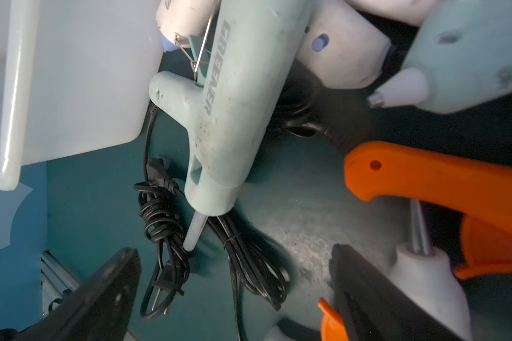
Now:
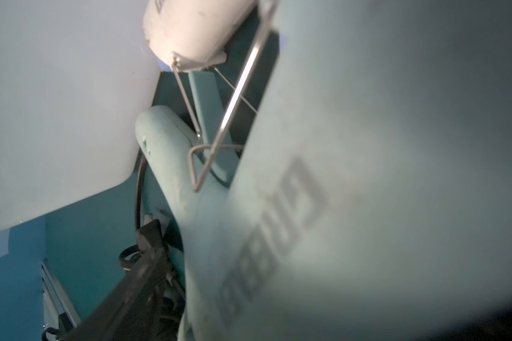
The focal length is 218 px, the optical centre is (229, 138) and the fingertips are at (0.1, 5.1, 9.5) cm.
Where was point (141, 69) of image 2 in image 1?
[149, 50]
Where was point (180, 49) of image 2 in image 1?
[179, 30]
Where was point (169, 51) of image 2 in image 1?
[173, 32]
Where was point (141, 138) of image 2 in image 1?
[154, 91]
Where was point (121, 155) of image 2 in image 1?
[133, 113]
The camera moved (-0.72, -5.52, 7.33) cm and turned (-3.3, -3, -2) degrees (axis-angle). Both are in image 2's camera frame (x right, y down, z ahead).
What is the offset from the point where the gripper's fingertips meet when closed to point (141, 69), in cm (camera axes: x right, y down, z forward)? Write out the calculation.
Match in image 1: (149, 50)
Lens distortion: small, but non-square pixels can throw off triangulation
Estimated depth ≈ 14.8 cm
Right of the camera ≈ -6.0 cm
Down from the camera ≈ -4.4 cm
Offset = (right, down, depth) − fingertips = (-6.0, -4.4, 14.8) − (0.1, 5.1, 9.5) = (-6.1, -9.5, 5.3) cm
If I closed now, would that point be between the fingertips? no
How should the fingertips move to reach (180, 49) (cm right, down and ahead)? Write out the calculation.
Match in image 1: (179, 30)
Lens distortion: small, but non-square pixels can throw off triangulation
Estimated depth ≈ 10.3 cm
Right of the camera ≈ -2.4 cm
Down from the camera ≈ -3.9 cm
Offset = (right, down, depth) − fingertips = (-2.4, -3.9, 10.3) − (0.1, 5.1, 9.5) = (-2.5, -9.0, 0.8) cm
If I closed now, would that point be between the fingertips? no
